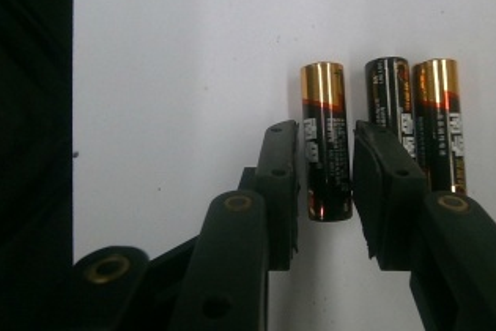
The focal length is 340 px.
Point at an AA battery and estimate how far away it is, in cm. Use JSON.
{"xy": [323, 90], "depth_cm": 9.4}
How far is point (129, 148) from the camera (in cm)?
11.8
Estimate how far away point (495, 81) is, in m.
0.123
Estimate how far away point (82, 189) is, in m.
0.118
